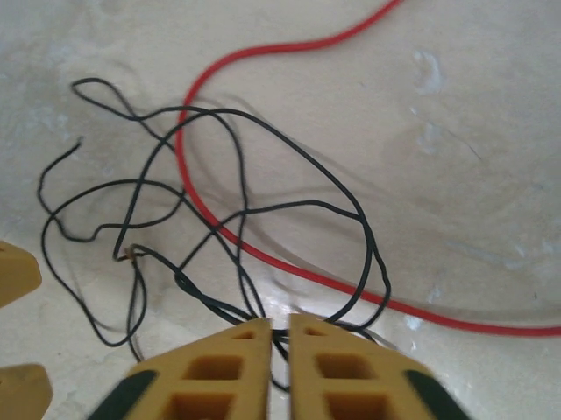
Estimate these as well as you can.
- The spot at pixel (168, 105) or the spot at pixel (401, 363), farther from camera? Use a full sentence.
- Looking at the spot at pixel (168, 105) and the spot at pixel (401, 363), the one further back is the spot at pixel (168, 105).
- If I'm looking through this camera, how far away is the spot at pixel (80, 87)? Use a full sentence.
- The range from the camera to the spot at pixel (80, 87) is 6.6 inches.
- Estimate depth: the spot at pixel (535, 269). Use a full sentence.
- The camera depth at the spot at pixel (535, 269) is 4.5 inches.
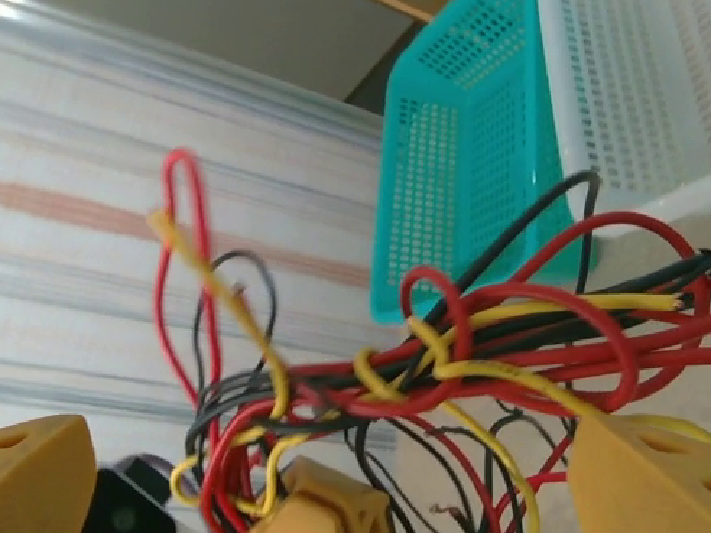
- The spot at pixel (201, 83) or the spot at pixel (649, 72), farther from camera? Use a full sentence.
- Looking at the spot at pixel (201, 83) and the spot at pixel (649, 72), the one further back is the spot at pixel (201, 83).
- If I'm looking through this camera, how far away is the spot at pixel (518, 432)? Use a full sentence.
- The range from the camera to the spot at pixel (518, 432) is 21.9 inches.
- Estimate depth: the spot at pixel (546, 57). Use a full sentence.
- The camera depth at the spot at pixel (546, 57) is 18.1 inches.
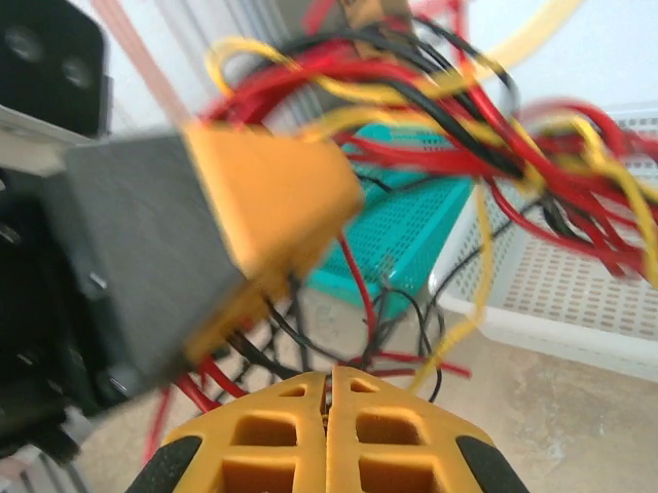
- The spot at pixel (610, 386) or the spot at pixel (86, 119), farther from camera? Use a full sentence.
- Looking at the spot at pixel (610, 386) and the spot at pixel (86, 119), the one further back is the spot at pixel (610, 386).
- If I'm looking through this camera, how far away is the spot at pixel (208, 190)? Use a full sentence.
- The range from the camera to the spot at pixel (208, 190) is 3.4 inches.
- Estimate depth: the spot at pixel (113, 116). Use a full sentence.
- The camera depth at the spot at pixel (113, 116) is 23.6 inches.
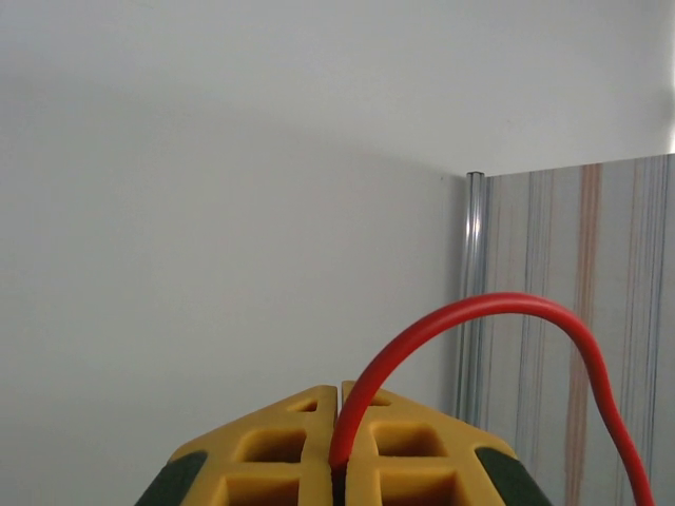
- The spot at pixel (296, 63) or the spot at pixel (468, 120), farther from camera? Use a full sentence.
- Looking at the spot at pixel (296, 63) and the spot at pixel (468, 120), the one further back is the spot at pixel (468, 120).
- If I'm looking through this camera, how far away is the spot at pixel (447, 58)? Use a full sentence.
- The range from the camera to the spot at pixel (447, 58) is 38.7 inches.
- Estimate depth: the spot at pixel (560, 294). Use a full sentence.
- The camera depth at the spot at pixel (560, 294) is 32.1 inches.
